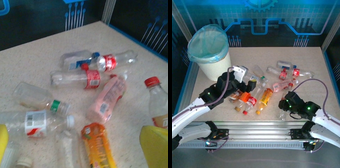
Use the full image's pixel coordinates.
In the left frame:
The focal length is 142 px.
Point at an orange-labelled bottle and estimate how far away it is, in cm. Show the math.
Location: (98, 146)
Edges: (86, 150), (109, 144)
Size in pixels = √((109 − 86)² + (150 − 144)²) = 24 px
Actual size ≈ 5.5 cm
Distance = focal length × actual size ÷ size in pixels = 142 × 5.5 ÷ 24 = 32.5 cm
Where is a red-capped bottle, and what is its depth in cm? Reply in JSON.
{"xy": [167, 110], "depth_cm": 28.8}
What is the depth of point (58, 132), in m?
0.347
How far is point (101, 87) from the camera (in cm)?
50.5
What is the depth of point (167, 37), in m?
0.632
